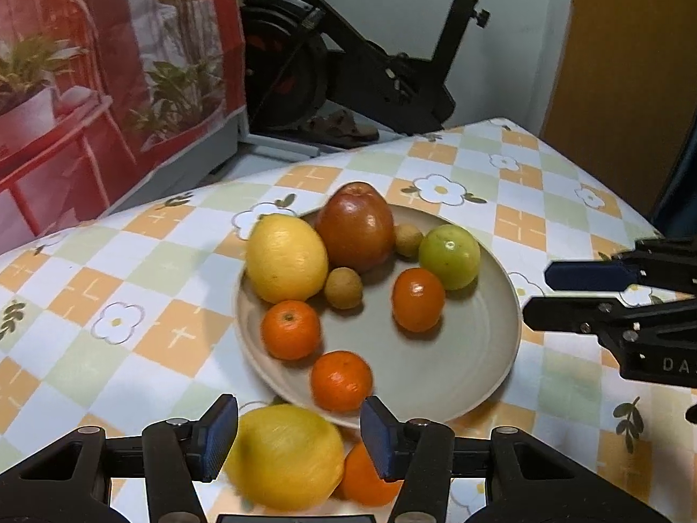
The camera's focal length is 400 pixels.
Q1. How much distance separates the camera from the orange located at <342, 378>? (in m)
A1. ~0.220m

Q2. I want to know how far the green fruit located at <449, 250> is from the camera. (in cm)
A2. ~26.6cm

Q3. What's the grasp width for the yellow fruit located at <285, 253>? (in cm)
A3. ~5.4cm

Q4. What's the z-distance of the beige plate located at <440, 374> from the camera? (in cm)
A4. ~24.7cm

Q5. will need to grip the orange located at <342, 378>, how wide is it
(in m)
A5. ~0.036m

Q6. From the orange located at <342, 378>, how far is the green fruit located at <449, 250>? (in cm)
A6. ~12.3cm

